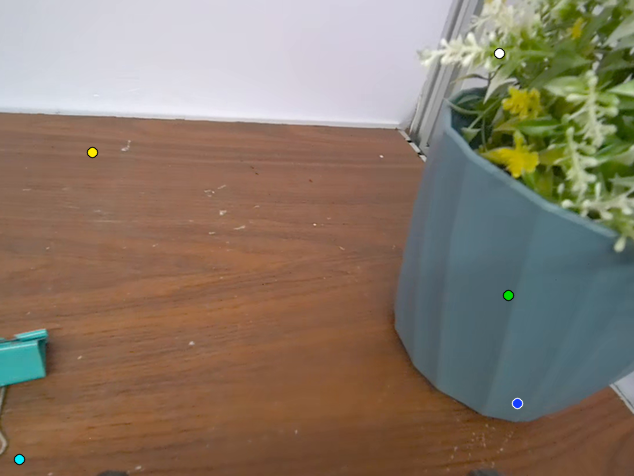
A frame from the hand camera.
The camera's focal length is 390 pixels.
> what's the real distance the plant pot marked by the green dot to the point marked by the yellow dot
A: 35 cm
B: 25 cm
A: 35 cm
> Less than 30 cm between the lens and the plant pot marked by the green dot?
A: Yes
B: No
A: Yes
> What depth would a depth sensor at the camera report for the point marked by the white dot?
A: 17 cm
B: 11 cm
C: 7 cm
A: 17 cm
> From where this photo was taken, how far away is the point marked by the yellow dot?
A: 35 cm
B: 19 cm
A: 35 cm
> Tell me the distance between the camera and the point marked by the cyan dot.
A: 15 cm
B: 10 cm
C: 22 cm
A: 15 cm
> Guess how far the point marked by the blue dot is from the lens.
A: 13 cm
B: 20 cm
B: 20 cm
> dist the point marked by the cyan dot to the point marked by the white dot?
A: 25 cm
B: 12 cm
A: 25 cm
